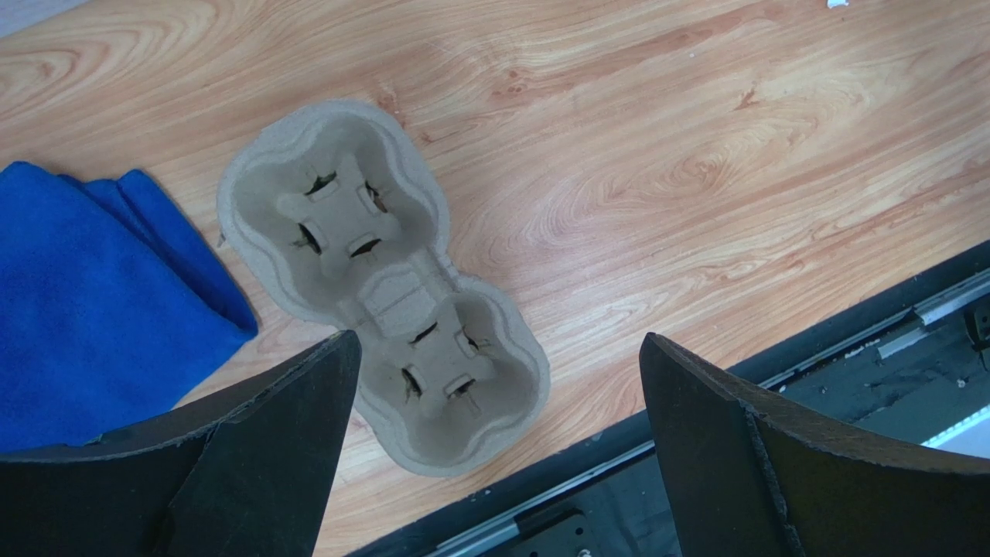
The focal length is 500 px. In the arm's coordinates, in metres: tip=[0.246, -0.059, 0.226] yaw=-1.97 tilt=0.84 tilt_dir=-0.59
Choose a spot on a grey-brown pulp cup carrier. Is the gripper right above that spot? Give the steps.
Grey-brown pulp cup carrier: pixel (384, 290)
Where the gripper would land: (449, 301)
Offset right in the picture: about -0.036 m
Offset up in the picture: about 0.009 m
Picture right, in the arm's axes = (cos(yaw), sin(yaw)) = (cos(-1.97), sin(-1.97)) = (-0.389, -0.921)
Picture up, in the arm's axes = (-sin(yaw), cos(yaw)) = (0.921, -0.389)
Move = offset right * picture right + offset up * picture up = -0.036 * (-0.389, -0.921) + 0.009 * (0.921, -0.389) = (0.022, 0.030) m
Target = tip + move = (0.246, -0.059) + (0.022, 0.030) = (0.268, -0.029) m
Distance to move = sqrt(0.022^2 + 0.030^2) = 0.037 m
Lined up (within 0.02 m)? 0.037 >= 0.02, so no
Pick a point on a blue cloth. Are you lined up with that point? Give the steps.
Blue cloth: pixel (93, 302)
Where the gripper would land: (449, 301)
Offset right in the picture: about -0.202 m
Offset up in the picture: about -0.002 m
Picture right, in the arm's axes = (cos(yaw), sin(yaw)) = (cos(-1.97), sin(-1.97)) = (-0.389, -0.921)
Picture up, in the arm's axes = (-sin(yaw), cos(yaw)) = (0.921, -0.389)
Move = offset right * picture right + offset up * picture up = -0.202 * (-0.389, -0.921) + (-0.002) * (0.921, -0.389) = (0.077, 0.187) m
Target = tip + move = (0.246, -0.059) + (0.077, 0.187) = (0.323, 0.128) m
Distance to move = sqrt(0.077^2 + 0.187^2) = 0.202 m
Lined up (within 0.02 m)? 0.202 >= 0.02, so no
